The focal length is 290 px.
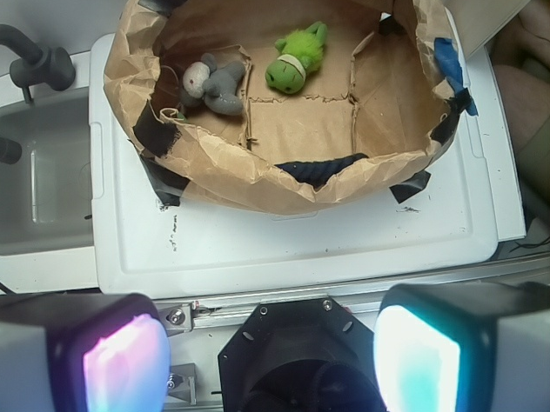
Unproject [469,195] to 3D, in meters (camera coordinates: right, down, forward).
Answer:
(0.198, -0.011, 0.290)

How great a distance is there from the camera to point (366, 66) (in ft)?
0.96

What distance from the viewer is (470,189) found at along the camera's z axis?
0.29m

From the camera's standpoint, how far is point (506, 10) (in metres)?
0.23

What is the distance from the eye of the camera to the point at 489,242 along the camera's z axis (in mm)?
284

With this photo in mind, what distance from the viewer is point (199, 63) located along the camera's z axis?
258mm

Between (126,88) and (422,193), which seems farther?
(422,193)

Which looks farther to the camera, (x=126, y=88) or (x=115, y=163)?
(x=115, y=163)

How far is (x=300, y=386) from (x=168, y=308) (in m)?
0.15

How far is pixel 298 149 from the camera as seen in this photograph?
0.29m

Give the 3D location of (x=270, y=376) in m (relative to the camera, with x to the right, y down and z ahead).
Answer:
(-0.003, 0.120, 0.195)

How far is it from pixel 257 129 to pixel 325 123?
0.227ft

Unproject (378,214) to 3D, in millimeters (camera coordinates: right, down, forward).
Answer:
(102, 8, 287)

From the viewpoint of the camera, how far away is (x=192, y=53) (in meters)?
0.30

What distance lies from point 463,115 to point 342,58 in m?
0.14

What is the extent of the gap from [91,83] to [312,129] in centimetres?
24.9

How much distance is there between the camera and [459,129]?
0.975ft

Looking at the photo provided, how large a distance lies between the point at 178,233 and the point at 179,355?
12.5 cm

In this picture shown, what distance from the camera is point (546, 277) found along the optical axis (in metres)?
0.29

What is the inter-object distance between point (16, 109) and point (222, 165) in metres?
0.35
